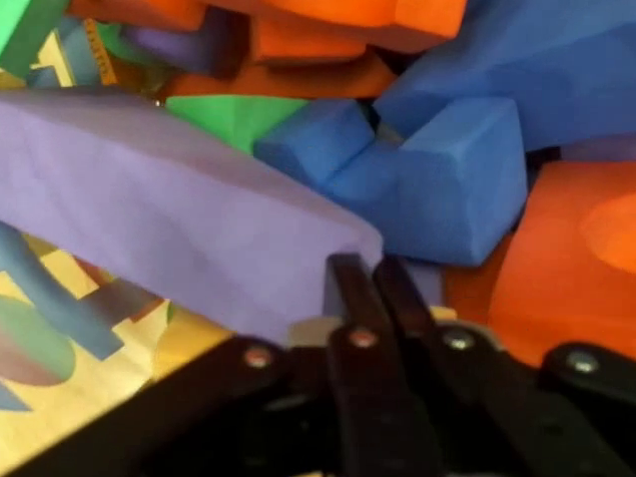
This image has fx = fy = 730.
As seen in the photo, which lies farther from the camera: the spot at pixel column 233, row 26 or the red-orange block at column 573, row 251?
the spot at pixel column 233, row 26
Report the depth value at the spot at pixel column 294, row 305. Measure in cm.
18.0 centimeters
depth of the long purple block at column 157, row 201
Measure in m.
0.184 meters
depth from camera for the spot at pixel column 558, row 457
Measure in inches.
3.7 inches
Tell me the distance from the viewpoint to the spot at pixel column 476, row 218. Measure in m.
0.174 meters
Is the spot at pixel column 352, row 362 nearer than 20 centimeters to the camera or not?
yep
